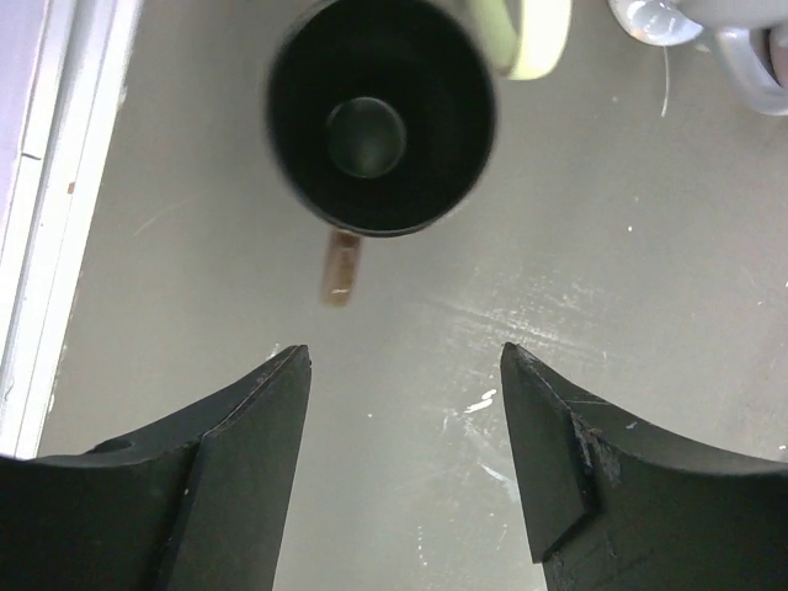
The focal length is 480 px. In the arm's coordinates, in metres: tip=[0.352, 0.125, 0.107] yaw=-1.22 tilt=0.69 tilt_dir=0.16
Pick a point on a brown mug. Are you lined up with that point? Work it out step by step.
Brown mug: at (382, 113)
Going straight down, the gripper lands at: (378, 300)
Gap right in the image ~ 0.002 m
Gap up in the image ~ 0.084 m
Image right, in the arm's axes = (cos(yaw), sin(yaw)) = (cos(-1.22), sin(-1.22)) = (0.344, -0.939)
Image up, in the arm's axes = (-sin(yaw), cos(yaw)) = (0.939, 0.344)
Move = gap right * image right + gap up * image up = 0.002 * (0.344, -0.939) + 0.084 * (0.939, 0.344) = (0.080, 0.027) m
Goal = tip + move = (0.352, 0.125) + (0.080, 0.027) = (0.432, 0.152) m
Length of the move = sqrt(0.080**2 + 0.027**2) = 0.084 m
Lined up (within 0.02 m)? 0.084 >= 0.02, so no
